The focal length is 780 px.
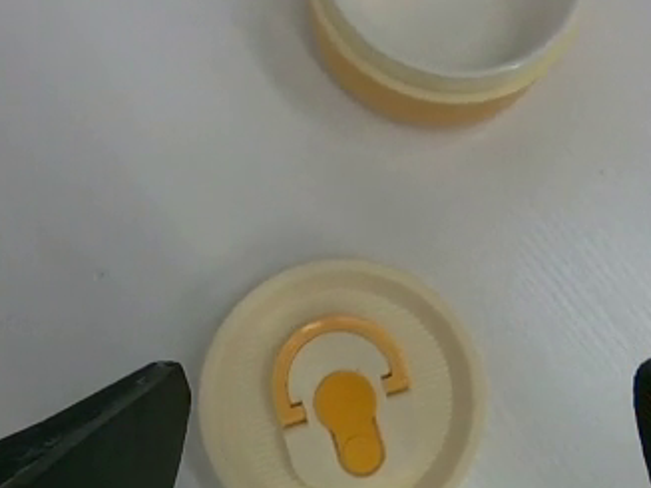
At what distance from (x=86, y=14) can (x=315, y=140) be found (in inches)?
4.45

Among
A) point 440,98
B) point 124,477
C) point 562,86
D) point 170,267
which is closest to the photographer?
point 124,477

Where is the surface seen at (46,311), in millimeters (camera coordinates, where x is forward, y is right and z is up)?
(326, -113, -28)

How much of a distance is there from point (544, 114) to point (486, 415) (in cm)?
14.1

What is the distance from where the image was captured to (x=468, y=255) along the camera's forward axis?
0.340m

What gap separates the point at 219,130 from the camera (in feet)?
1.132

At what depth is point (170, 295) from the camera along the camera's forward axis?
33.0 centimetres

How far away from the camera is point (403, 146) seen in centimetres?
34.8

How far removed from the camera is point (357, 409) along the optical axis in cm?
30.8

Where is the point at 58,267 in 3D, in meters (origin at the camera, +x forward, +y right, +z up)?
(0.330, -0.109, -0.010)

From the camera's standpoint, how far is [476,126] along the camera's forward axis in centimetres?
35.2

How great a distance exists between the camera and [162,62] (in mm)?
350

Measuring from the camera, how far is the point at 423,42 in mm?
357

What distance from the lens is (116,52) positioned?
1.148ft

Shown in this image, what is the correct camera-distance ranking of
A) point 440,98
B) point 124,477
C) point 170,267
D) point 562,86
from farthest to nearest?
point 562,86 > point 170,267 > point 440,98 > point 124,477

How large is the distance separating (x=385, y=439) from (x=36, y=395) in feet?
0.462

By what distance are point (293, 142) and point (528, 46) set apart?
0.367 feet

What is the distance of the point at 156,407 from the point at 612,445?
0.830ft

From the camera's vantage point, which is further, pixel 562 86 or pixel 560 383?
pixel 562 86

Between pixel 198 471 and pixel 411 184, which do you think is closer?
pixel 198 471

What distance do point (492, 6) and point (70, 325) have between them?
233 mm

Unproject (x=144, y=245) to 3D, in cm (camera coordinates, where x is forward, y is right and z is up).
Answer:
(33.4, -7.5, -0.1)

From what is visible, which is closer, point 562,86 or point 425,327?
point 425,327
